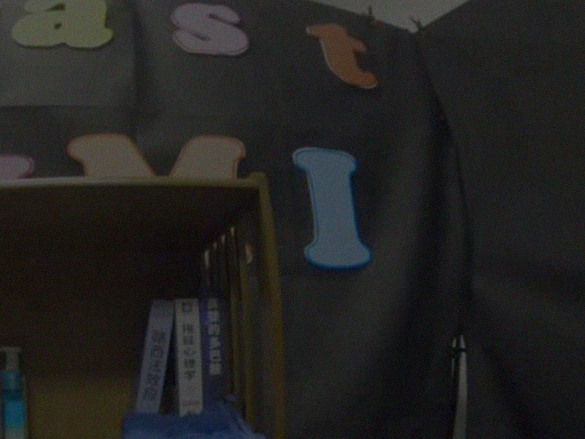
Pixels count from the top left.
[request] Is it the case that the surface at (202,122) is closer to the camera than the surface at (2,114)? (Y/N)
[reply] N.
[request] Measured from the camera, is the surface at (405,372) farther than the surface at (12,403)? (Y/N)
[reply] Y.
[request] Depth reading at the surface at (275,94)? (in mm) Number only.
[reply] 1269
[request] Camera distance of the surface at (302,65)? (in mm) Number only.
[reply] 1353
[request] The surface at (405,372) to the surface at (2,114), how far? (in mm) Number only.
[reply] 1214
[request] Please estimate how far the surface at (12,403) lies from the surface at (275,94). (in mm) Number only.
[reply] 1058
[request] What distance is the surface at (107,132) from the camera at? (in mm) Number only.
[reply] 1029
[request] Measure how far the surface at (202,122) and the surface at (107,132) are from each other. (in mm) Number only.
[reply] 230
